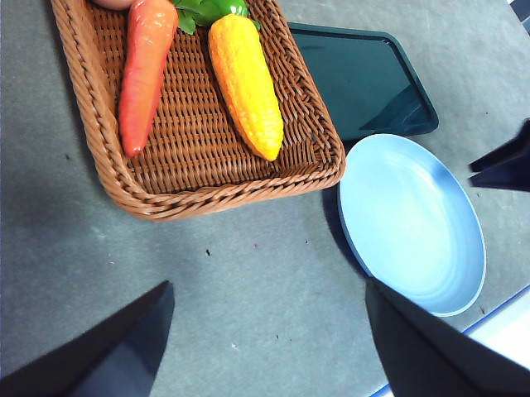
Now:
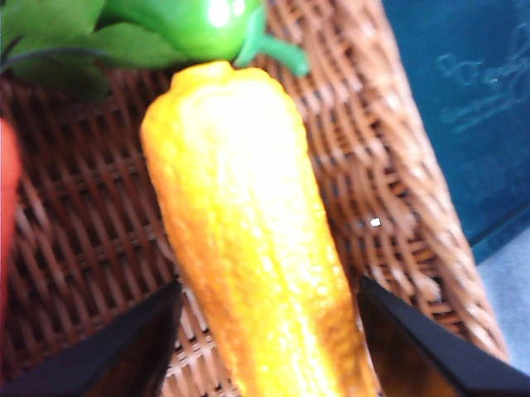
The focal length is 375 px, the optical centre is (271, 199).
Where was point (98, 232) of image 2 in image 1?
[187, 70]
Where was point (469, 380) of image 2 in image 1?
on the gripper
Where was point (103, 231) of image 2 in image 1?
[189, 70]
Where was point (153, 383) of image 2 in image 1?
on the gripper
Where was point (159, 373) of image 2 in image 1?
on the gripper
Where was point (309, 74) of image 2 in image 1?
[264, 29]
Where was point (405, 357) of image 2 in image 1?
on the gripper
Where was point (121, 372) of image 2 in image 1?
on the gripper
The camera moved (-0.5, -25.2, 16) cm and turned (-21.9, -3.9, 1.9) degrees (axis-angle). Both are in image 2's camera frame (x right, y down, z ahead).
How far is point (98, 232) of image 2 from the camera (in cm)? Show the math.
In image 1: (187, 70)
Lens distortion: small
With the camera's turn undone = (187, 70) rotated by (21.9, 3.9, -1.9) degrees = (189, -118)
Parallax in y = -118 - 232 = -350 px
Pixels from centre = -118 - 199 = -317 px
Depth = (focal length * move down - pixels from centre * move ahead) / parallax = (375 * (-25.2) - (-317) * 16) / (-350) = (-9450 - (-5072)) / (-350) = -4378 / (-350) = 12.5 cm
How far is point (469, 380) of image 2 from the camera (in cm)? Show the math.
In image 1: it moves with the camera, so can't triangulate
Depth by eye ~ 6.8 cm
